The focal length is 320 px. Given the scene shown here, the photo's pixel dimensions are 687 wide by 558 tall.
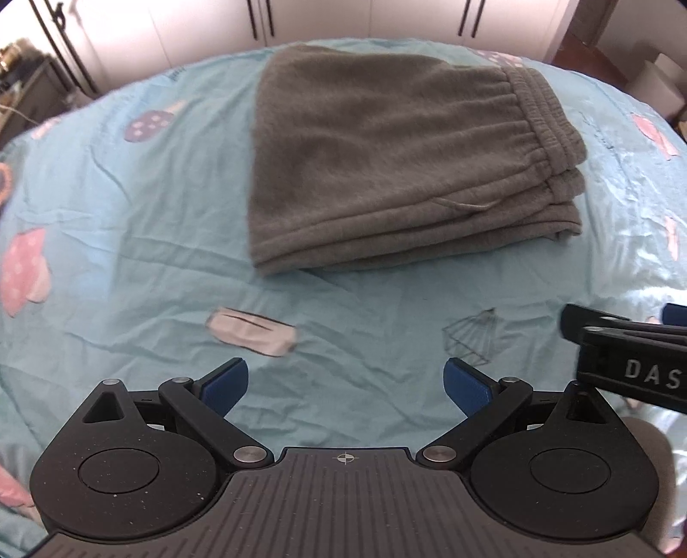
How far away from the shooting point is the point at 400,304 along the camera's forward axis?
284 millimetres

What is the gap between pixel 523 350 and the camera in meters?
0.261

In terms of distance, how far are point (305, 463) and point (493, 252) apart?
11.56 inches

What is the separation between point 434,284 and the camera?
291 mm

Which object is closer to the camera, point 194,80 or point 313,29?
point 194,80

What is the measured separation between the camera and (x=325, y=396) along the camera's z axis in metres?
0.255

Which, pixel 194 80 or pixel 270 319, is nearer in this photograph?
pixel 270 319

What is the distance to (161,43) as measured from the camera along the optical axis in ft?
2.900

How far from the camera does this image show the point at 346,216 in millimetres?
257

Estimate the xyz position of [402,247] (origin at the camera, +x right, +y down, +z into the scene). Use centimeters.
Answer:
(5.0, -2.9, 26.2)

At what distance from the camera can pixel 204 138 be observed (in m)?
0.346

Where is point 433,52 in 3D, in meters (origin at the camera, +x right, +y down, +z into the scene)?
(0.152, -0.383, 0.416)

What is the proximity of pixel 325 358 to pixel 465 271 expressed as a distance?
15.5 centimetres

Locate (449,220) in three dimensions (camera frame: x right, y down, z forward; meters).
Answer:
(0.092, -0.053, 0.263)

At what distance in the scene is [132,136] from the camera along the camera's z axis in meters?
0.366

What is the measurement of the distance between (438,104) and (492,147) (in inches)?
3.10

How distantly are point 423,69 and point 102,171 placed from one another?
451 millimetres

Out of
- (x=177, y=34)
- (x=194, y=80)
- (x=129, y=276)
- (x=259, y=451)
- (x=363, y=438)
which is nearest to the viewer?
(x=259, y=451)

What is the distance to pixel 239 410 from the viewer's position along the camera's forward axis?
0.247m

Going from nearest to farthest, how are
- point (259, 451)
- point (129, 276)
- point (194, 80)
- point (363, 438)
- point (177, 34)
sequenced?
1. point (259, 451)
2. point (363, 438)
3. point (129, 276)
4. point (194, 80)
5. point (177, 34)

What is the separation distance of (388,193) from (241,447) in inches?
9.23

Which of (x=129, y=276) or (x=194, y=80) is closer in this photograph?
(x=129, y=276)

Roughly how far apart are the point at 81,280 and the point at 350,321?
1.097 feet
